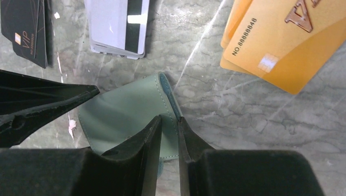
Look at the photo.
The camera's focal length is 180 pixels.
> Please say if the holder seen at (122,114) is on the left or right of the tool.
left
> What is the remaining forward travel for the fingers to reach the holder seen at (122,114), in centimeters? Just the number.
1.0
